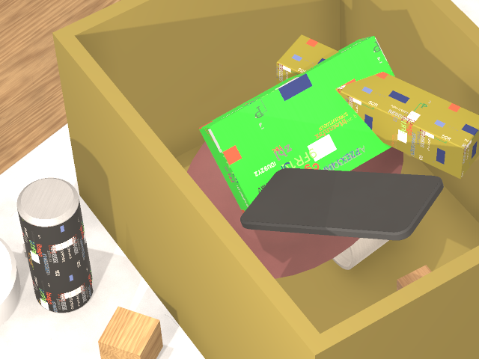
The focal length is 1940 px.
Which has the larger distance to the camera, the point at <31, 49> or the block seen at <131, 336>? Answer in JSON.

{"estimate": "point at <31, 49>"}

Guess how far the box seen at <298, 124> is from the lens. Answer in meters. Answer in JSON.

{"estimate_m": 1.64}

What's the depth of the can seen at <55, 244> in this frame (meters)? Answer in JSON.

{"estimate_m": 1.65}

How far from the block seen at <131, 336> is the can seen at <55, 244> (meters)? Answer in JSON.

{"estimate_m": 0.10}

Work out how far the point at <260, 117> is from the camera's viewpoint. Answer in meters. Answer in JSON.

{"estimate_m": 1.63}

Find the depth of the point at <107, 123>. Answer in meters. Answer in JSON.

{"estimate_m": 1.63}

